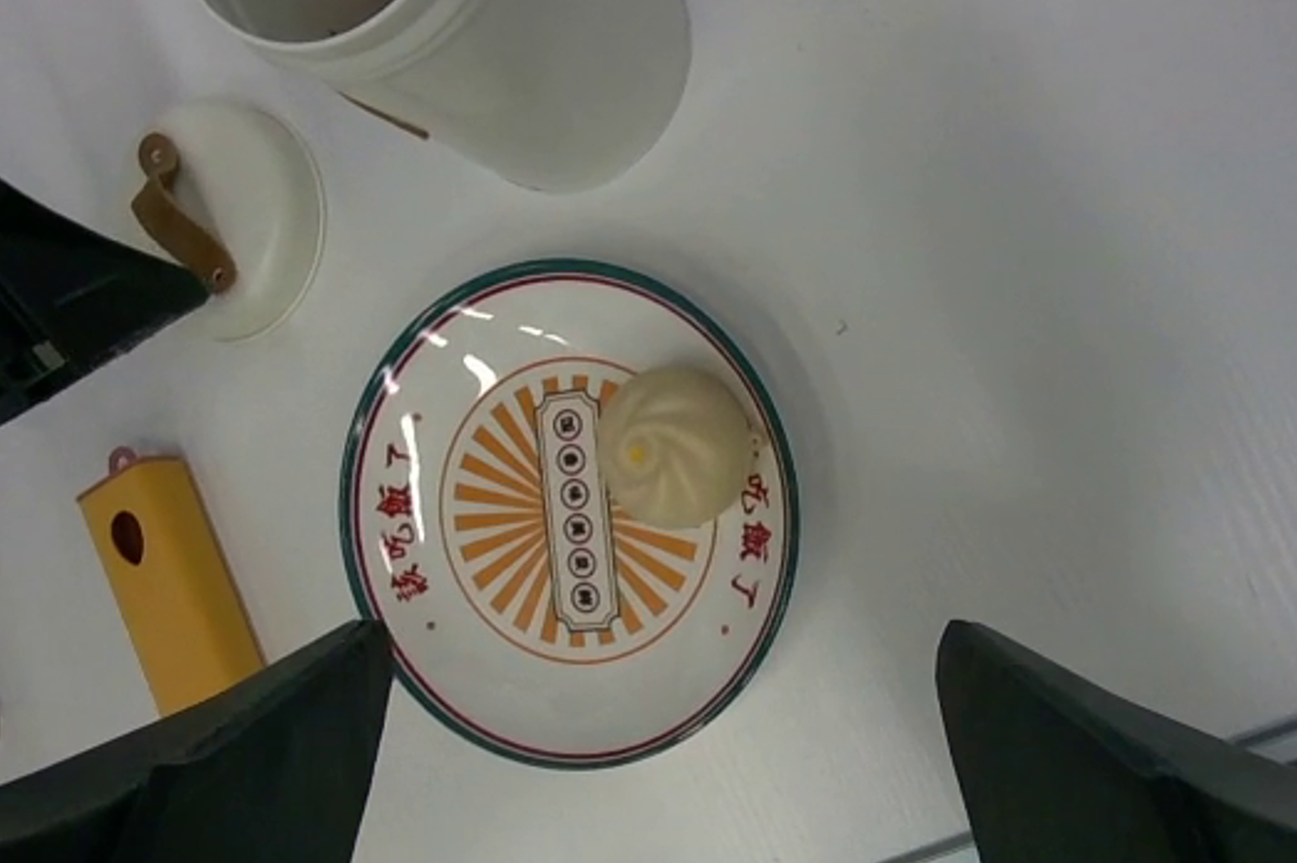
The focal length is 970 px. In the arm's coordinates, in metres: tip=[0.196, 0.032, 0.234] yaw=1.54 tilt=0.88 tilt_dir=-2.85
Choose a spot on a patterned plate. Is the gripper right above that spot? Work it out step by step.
Patterned plate: at (571, 633)
Where the gripper would land: (887, 542)
Gap right in the picture ≈ -0.127 m
Gap up in the picture ≈ -0.040 m
Picture right, in the arm's axes = (cos(yaw), sin(yaw)) = (cos(1.54), sin(1.54)) = (0.031, 1.000)
Picture up, in the arm's axes = (-sin(yaw), cos(yaw)) = (-1.000, 0.031)
Move = gap right · picture right + gap up · picture up = -0.127 · (0.031, 1.000) + (-0.040) · (-1.000, 0.031) = (0.036, -0.128) m
Target = tip + move = (0.196, 0.032) + (0.036, -0.128) = (0.232, -0.096) m
Distance to move = √(0.036² + (-0.128)²) = 0.133 m
Lined up (within 0.02 m)? 0.133 ≥ 0.02, so no
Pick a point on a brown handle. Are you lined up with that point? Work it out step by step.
Brown handle: at (169, 224)
Where the gripper would land: (887, 542)
Gap right in the picture ≈ -0.302 m
Gap up in the picture ≈ 0.136 m
Picture right, in the arm's axes = (cos(yaw), sin(yaw)) = (cos(1.54), sin(1.54)) = (0.031, 1.000)
Picture up, in the arm's axes = (-sin(yaw), cos(yaw)) = (-1.000, 0.031)
Move = gap right · picture right + gap up · picture up = -0.302 · (0.031, 1.000) + 0.136 · (-1.000, 0.031) = (-0.145, -0.298) m
Target = tip + move = (0.196, 0.032) + (-0.145, -0.298) = (0.051, -0.266) m
Distance to move = √((-0.145)² + (-0.298)²) = 0.331 m
Lined up (within 0.02 m)? 0.331 ≥ 0.02, so no
